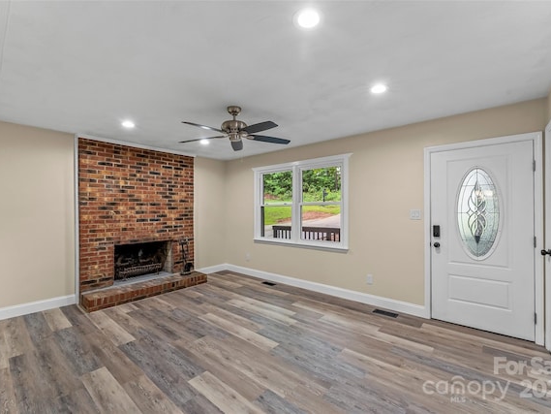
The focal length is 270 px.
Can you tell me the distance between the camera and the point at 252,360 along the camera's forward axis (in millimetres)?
2537

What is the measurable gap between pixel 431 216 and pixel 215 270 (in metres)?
4.33

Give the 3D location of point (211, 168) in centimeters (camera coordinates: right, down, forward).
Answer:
(-138, -84, 593)

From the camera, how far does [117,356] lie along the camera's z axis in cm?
263

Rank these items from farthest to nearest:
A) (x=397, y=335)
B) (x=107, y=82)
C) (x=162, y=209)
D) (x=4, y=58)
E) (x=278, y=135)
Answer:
(x=162, y=209) → (x=278, y=135) → (x=397, y=335) → (x=107, y=82) → (x=4, y=58)

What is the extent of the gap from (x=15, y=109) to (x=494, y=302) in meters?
5.71

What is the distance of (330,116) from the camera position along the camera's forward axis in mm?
3277

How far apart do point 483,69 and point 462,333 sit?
2.67m

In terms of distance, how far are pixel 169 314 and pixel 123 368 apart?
3.95ft

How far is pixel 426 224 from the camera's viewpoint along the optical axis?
3369 mm

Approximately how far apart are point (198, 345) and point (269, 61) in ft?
9.03

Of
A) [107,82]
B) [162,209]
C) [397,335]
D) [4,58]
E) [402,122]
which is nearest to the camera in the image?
[4,58]

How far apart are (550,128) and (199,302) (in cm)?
455

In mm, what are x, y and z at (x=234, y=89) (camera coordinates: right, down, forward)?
(-376, -1093, 2539)

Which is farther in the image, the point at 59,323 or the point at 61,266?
the point at 61,266

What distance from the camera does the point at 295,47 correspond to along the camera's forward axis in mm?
1892

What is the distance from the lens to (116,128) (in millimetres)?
3796

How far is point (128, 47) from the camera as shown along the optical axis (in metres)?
1.92

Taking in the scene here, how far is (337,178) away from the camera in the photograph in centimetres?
443

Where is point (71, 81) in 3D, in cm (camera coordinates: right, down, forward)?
(-179, -109, 243)

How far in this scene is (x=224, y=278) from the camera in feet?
17.5

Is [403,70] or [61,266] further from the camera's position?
[61,266]

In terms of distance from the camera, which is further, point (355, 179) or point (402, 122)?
point (355, 179)
